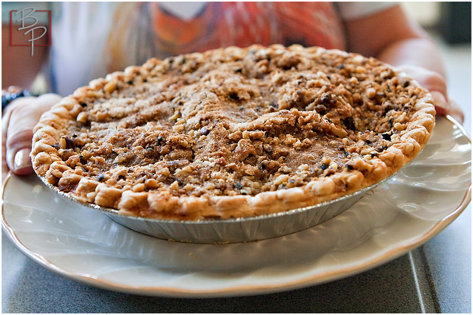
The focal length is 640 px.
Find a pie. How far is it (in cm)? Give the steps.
Pixel: (233, 133)
Opposite edges: (31, 151), (432, 114)
Apparent size = √((432 - 31)² + (151 - 114)²) = 403 px
True size ≈ 24.6 cm
Distance = focal length × true size / apparent size = 640 × 24.6 / 403 = 39.1 cm
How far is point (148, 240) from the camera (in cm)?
37.6
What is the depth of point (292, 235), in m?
0.372
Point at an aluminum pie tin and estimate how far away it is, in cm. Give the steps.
Pixel: (230, 226)
Opposite edges: (49, 187), (386, 179)
Apparent size = √((386 - 49)² + (187 - 179)²) = 337 px
True size ≈ 19.0 cm
Distance = focal length × true size / apparent size = 640 × 19.0 / 337 = 36.1 cm
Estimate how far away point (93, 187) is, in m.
0.356
